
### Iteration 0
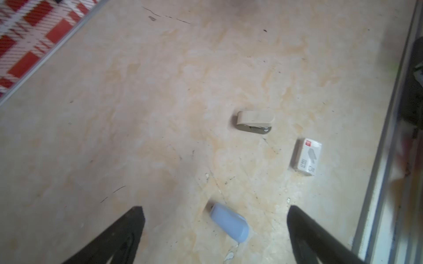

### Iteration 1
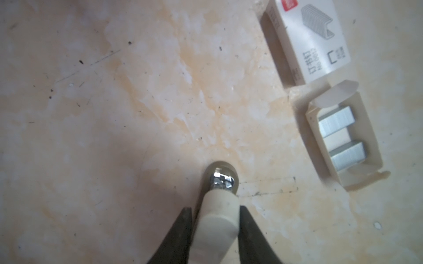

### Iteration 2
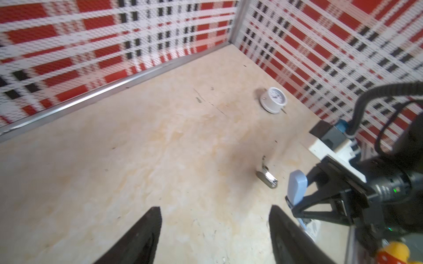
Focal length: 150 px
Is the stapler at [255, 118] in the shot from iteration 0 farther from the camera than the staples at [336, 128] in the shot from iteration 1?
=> yes
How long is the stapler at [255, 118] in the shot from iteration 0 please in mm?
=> 58 millimetres
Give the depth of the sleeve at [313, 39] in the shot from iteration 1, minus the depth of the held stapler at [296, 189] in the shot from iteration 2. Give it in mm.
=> -148 millimetres
